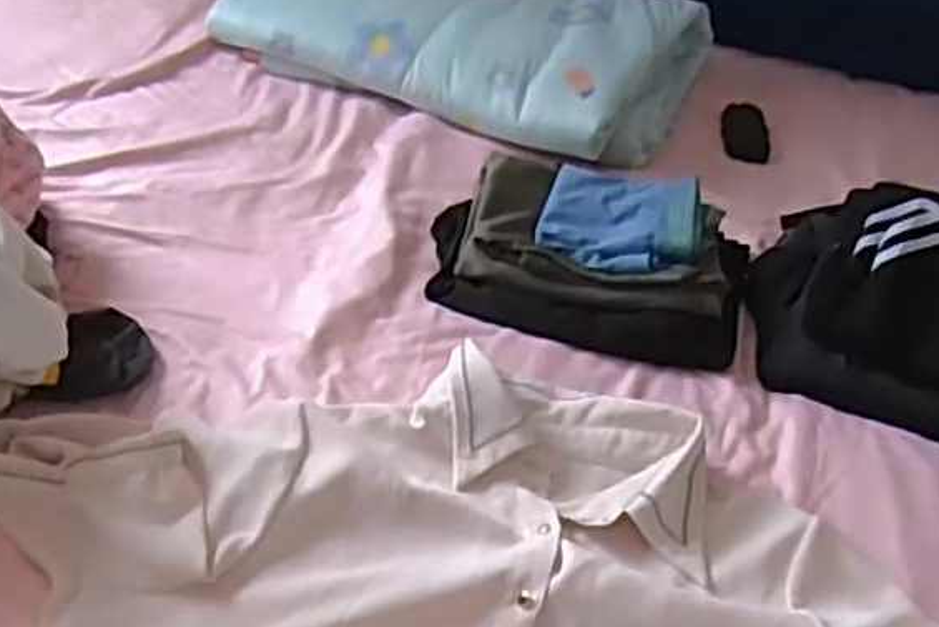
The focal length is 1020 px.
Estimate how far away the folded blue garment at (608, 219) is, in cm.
94.4
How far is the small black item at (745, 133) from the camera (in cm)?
125.2
